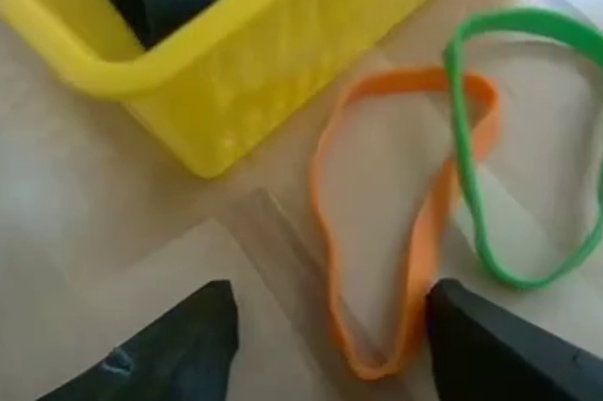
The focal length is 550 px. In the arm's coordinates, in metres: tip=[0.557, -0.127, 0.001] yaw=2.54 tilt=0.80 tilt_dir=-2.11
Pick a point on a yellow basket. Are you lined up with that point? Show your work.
Yellow basket: pixel (217, 83)
Going straight down, the gripper lands at: (344, 310)
Offset right in the image ≈ -0.020 m
Offset up in the image ≈ 0.027 m
Image right, in the arm's axes = (cos(yaw), sin(yaw)) = (cos(2.54), sin(2.54)) = (-0.824, 0.566)
Image up, in the arm's axes = (-sin(yaw), cos(yaw)) = (-0.566, -0.824)
Move = offset right × image right + offset up × image up = -0.020 × (-0.824, 0.566) + 0.027 × (-0.566, -0.824) = (0.001, -0.034) m
Goal = tip + move = (0.557, -0.127) + (0.001, -0.034) = (0.558, -0.161) m
Length of the move = √(0.001² + (-0.034)²) = 0.034 m
Lined up (within 0.02 m)? 0.034 ≥ 0.02, so no
